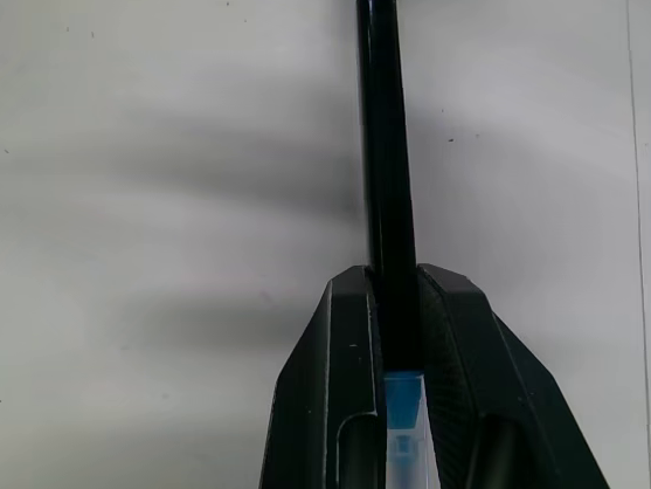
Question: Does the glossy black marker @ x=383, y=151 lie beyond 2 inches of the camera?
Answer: yes

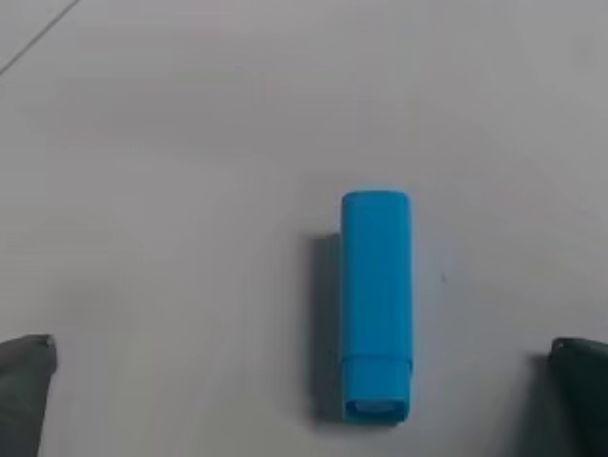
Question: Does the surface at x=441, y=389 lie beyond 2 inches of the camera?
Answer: yes

